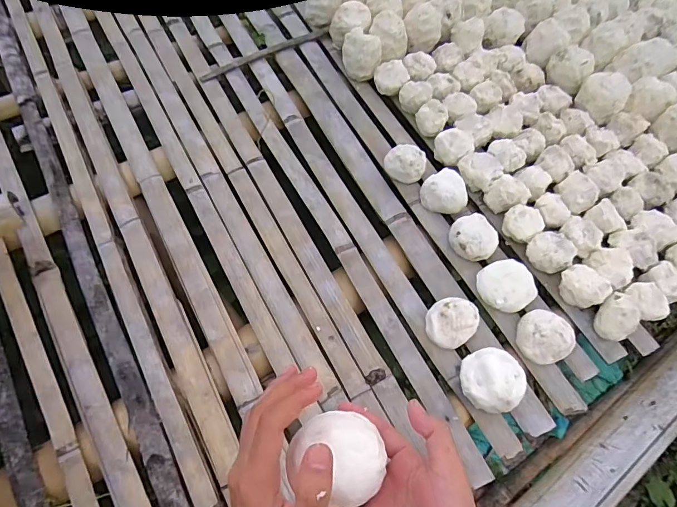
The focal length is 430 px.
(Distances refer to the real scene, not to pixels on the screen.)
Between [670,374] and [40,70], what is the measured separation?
1293 millimetres

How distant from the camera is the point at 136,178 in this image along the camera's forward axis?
800mm

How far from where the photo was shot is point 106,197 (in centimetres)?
77.2

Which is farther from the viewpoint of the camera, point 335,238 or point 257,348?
point 335,238

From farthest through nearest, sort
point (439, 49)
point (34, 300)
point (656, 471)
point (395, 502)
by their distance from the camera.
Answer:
point (656, 471), point (439, 49), point (34, 300), point (395, 502)

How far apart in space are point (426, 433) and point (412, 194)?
0.530m

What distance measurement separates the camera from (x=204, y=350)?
0.663 metres

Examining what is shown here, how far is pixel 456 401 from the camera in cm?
64.0

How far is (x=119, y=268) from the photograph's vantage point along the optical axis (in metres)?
0.713

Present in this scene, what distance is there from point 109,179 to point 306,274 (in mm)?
413

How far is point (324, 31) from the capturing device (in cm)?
97.6

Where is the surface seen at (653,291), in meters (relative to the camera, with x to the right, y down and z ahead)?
(0.496, 0.059, 0.674)

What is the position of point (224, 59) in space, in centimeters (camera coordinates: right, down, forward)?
(-25.1, -42.7, 94.1)

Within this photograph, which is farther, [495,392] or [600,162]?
[600,162]

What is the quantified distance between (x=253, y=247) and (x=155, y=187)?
22.7 centimetres

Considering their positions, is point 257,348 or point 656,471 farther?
point 656,471

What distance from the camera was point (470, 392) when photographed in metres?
0.619

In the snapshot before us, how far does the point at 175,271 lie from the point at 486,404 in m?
0.529

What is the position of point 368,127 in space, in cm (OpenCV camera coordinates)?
(6.0, -25.7, 86.9)

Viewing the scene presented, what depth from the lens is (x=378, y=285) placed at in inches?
28.49

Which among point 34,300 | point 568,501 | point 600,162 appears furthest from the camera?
point 600,162

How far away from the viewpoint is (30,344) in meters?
0.646

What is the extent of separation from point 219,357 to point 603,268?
62.4cm
